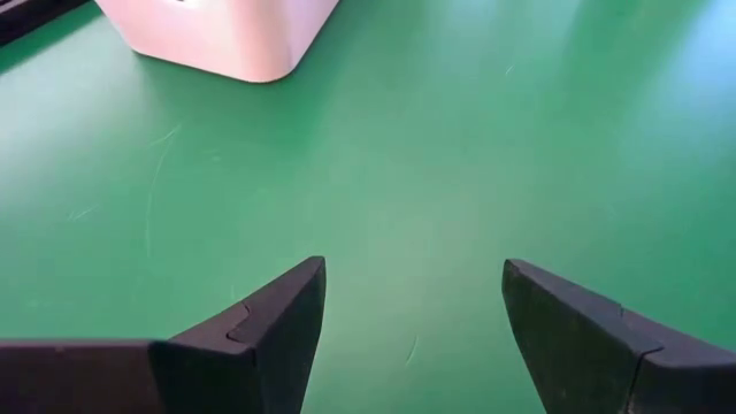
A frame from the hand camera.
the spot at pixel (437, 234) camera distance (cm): 19.5
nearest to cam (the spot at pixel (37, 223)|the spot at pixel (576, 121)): spot at pixel (37, 223)
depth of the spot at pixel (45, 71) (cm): 24.7
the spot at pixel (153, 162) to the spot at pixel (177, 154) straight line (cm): 1.4
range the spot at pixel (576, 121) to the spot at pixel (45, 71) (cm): 35.2
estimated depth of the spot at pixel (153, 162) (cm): 21.3
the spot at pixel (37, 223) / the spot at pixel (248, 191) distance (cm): 10.9
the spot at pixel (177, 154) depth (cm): 21.6
